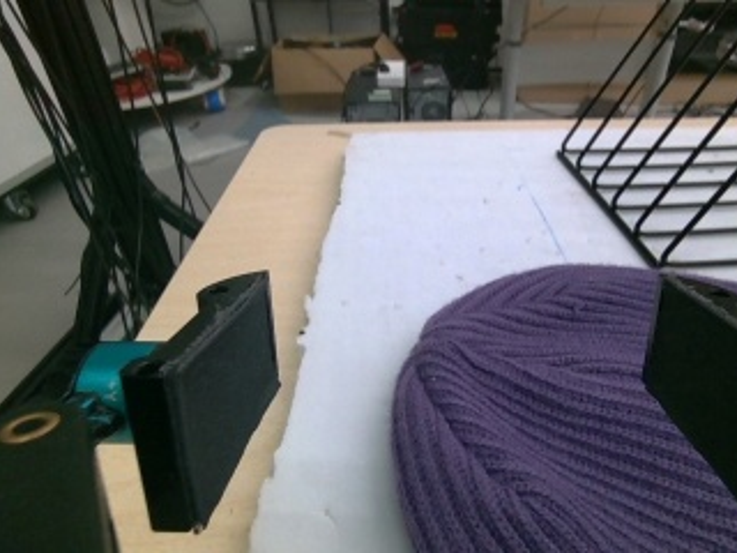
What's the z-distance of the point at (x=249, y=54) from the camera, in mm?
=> 2914 mm.
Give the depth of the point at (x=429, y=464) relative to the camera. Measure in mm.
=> The point at (x=429, y=464) sits about 147 mm away.
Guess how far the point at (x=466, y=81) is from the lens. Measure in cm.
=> Estimated at 276.1 cm.
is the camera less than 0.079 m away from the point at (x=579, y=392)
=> no
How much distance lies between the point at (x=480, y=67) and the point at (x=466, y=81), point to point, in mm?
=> Approximately 107 mm.
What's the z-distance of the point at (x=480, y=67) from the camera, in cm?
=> The point at (x=480, y=67) sits about 269.4 cm away.
